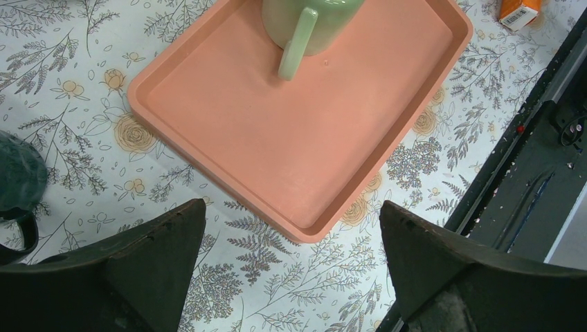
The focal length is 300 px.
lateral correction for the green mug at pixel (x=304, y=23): right
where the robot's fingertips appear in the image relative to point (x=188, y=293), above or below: above
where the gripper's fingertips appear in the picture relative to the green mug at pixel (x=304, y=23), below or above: below
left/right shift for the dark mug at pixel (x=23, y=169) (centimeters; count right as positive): -21.3
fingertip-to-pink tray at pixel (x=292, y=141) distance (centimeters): 16.8
